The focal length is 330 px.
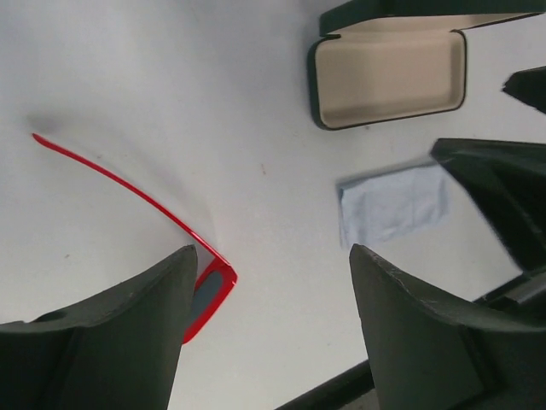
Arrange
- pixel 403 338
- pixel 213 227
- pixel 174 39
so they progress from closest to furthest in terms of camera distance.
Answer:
pixel 403 338, pixel 174 39, pixel 213 227

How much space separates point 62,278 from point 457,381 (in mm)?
241

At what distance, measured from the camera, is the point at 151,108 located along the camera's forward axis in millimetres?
223

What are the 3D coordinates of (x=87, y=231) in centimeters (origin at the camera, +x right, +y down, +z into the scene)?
(-12.8, 1.6, 22.4)

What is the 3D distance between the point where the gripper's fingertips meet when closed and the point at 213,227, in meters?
0.119

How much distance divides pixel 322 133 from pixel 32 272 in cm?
23.3

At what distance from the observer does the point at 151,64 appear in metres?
0.217

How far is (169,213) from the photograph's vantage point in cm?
22.0

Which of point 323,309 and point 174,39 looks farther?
point 323,309

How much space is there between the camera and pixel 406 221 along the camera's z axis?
342 millimetres

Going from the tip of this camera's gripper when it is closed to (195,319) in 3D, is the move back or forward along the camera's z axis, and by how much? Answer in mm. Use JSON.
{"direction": "forward", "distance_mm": 86}

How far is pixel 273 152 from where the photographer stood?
10.44 inches

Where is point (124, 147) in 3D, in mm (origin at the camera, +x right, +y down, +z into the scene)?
(-101, -40, 221)

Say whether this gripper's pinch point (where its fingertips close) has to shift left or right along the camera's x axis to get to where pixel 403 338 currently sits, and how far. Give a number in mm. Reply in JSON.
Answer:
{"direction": "right", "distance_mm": 37}

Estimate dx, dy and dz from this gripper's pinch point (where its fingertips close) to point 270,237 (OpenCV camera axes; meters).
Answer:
(-0.003, 0.007, 0.132)

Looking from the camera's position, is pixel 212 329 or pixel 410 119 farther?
pixel 410 119

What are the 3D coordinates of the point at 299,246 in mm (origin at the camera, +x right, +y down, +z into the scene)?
(20, 34, 295)

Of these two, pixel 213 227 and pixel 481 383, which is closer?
pixel 481 383

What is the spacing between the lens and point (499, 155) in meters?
0.154

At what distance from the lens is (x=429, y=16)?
0.201 meters

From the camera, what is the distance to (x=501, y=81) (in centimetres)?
35.3

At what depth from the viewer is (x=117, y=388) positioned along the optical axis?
0.250ft

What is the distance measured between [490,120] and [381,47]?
0.546 ft

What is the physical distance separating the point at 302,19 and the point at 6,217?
24.3cm

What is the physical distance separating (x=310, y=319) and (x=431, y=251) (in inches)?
6.26

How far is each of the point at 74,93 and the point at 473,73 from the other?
35.7cm

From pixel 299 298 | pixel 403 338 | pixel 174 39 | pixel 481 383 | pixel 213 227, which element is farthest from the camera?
pixel 299 298
